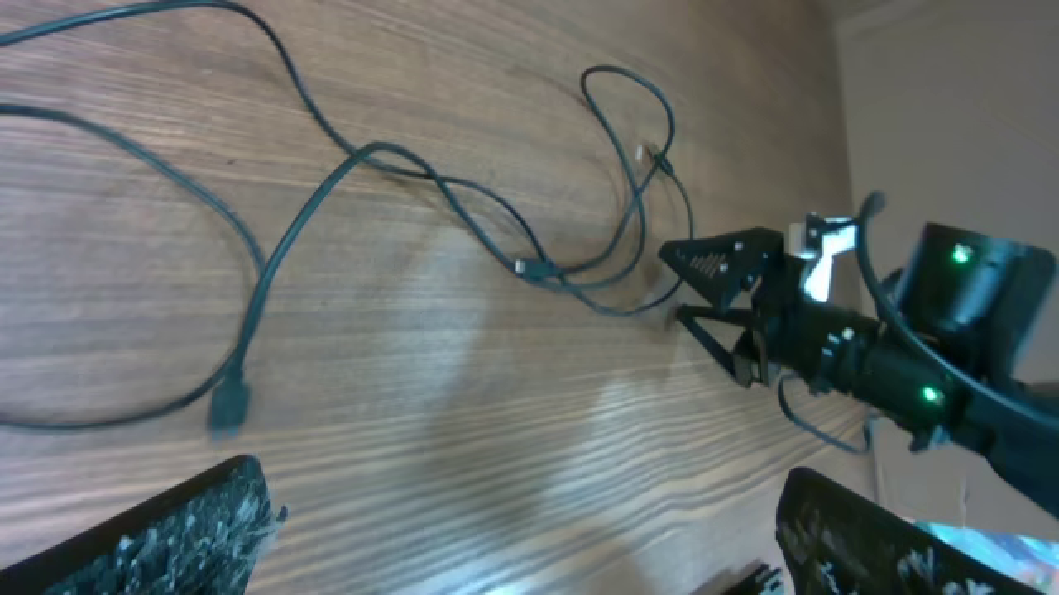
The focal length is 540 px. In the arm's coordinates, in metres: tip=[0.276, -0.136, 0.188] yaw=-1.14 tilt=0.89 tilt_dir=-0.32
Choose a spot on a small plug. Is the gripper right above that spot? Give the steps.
Small plug: pixel (229, 402)
Where the gripper would land: (242, 416)
Error right in the image ≈ -0.006 m
Error up in the image ≈ 0.006 m
Image right, in the arm's axes = (cos(yaw), sin(yaw)) = (cos(-1.14), sin(-1.14)) = (0.418, -0.909)
Image up, in the arm's axes = (-sin(yaw), cos(yaw)) = (0.909, 0.418)
Move = error right · image right + error up · image up = -0.006 · (0.418, -0.909) + 0.006 · (0.909, 0.418) = (0.003, 0.008) m
New position = tip + move = (0.276, -0.136) + (0.003, 0.008) = (0.279, -0.128) m
Distance to move = √(0.003² + 0.008²) = 0.009 m
Lined up (within 0.02 m)? 0.009 < 0.02, so yes
